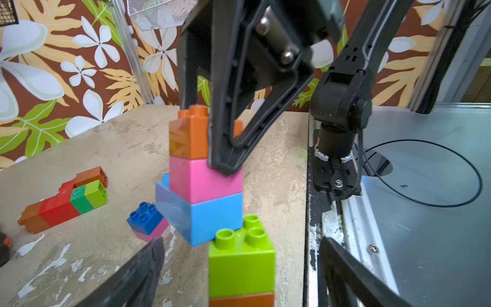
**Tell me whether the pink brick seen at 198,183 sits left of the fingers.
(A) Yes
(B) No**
(A)

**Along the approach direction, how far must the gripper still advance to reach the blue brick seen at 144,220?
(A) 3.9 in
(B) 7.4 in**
(A)

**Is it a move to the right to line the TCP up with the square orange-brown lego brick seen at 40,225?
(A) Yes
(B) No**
(B)

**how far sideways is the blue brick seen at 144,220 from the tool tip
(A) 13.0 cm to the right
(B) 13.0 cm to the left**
(B)

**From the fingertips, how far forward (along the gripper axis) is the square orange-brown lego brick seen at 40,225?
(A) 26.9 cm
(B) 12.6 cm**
(B)

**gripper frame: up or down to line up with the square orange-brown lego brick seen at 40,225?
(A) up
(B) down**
(B)

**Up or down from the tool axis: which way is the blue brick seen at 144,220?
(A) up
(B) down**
(B)

